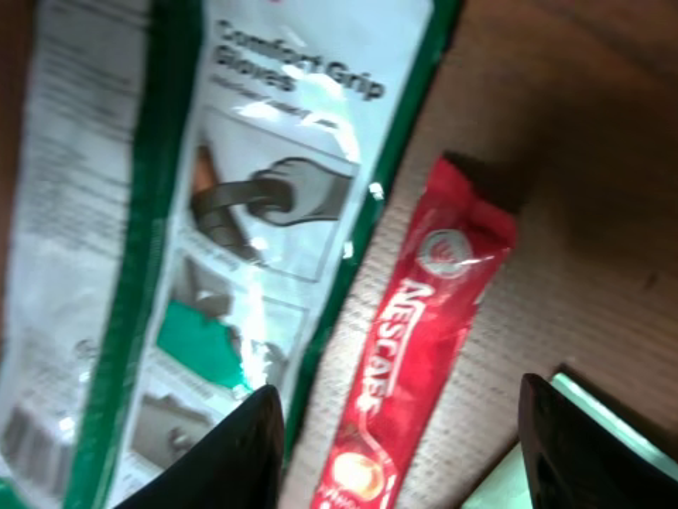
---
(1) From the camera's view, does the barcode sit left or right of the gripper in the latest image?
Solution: left
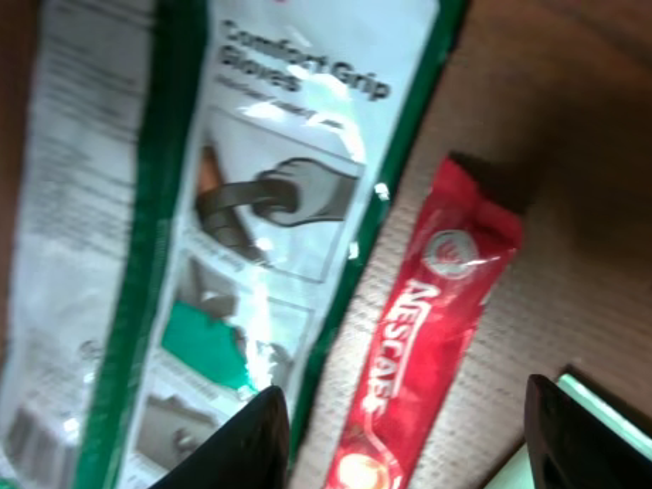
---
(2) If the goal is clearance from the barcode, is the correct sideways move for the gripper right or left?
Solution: right
